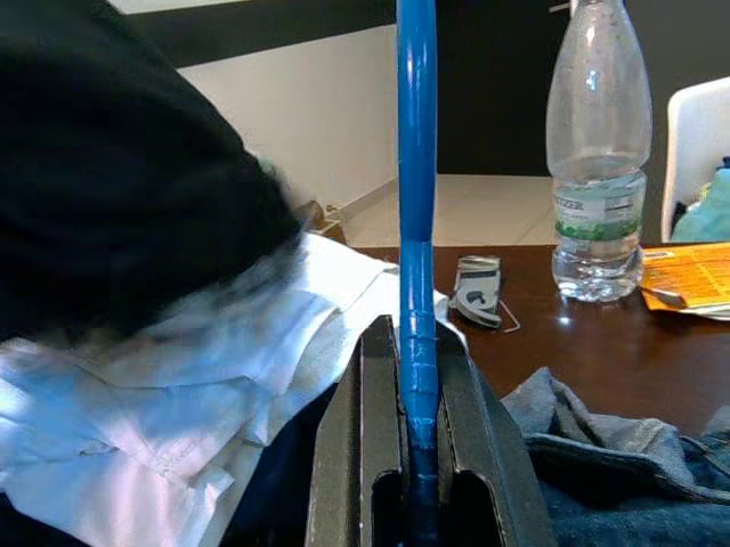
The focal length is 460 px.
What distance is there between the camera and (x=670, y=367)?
0.350 m

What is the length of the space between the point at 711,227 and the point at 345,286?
35.12 inches

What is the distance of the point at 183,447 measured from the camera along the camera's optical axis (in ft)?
0.685

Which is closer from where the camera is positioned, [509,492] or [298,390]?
[509,492]

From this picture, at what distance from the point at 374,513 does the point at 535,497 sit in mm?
22

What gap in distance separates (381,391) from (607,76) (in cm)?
36.8

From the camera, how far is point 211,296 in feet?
0.805

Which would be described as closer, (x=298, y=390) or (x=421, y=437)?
(x=421, y=437)

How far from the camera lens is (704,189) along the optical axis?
94.2 cm

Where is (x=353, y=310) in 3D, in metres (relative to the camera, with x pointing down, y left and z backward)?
(0.024, 0.007, -0.253)

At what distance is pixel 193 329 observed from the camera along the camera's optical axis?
0.768ft

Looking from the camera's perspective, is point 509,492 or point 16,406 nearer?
point 509,492

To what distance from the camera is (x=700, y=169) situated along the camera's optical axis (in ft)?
3.169

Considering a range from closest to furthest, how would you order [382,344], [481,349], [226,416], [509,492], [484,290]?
[509,492] → [382,344] → [226,416] → [481,349] → [484,290]

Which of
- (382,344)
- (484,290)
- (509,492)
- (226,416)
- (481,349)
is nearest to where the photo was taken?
(509,492)

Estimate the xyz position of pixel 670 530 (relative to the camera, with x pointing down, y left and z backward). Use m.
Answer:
(0.086, -0.099, -0.148)

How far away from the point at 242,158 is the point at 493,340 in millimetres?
288

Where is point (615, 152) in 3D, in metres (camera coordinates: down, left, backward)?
(-0.094, -0.205, -0.375)

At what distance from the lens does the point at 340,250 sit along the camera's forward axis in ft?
1.056

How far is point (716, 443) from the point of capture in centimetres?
25.3

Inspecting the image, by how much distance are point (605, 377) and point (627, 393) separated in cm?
2.1

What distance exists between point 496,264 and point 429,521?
455 mm

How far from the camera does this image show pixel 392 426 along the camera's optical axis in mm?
70
